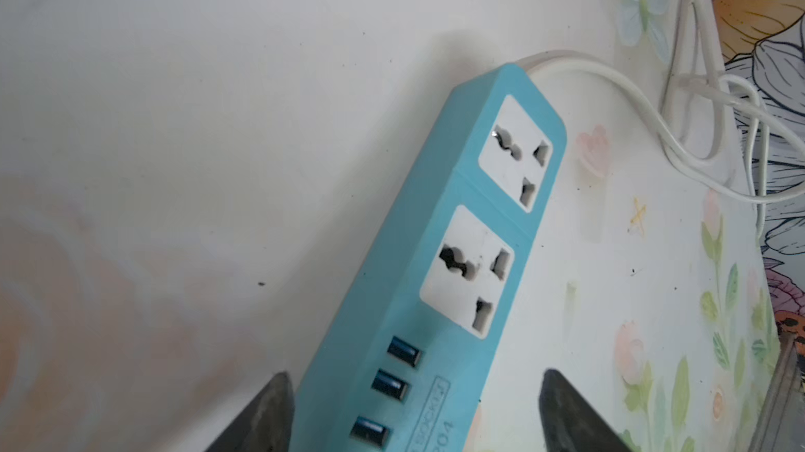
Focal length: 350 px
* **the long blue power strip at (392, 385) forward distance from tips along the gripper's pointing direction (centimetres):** 0.8
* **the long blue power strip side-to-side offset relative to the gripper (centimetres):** 0.9 left
